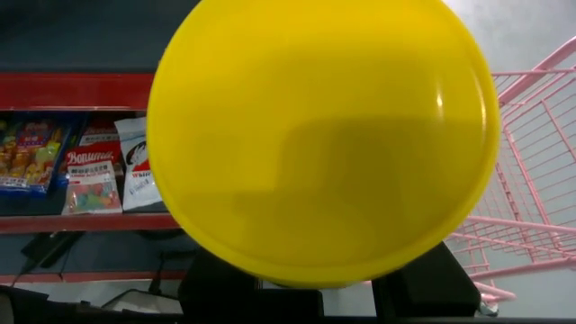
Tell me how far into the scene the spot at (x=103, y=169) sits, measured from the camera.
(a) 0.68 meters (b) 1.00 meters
a
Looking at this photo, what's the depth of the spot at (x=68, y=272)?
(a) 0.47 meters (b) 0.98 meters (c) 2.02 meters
b
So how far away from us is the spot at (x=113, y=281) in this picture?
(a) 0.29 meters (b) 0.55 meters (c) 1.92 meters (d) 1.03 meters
d
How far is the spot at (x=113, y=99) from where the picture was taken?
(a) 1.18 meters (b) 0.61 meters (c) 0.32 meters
c
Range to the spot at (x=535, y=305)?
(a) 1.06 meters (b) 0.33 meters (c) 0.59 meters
a
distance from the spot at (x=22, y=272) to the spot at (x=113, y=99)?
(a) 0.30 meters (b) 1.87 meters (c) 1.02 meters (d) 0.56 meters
c
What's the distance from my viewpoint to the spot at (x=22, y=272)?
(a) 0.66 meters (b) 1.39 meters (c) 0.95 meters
c
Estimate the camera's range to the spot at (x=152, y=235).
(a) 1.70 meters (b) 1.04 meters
b
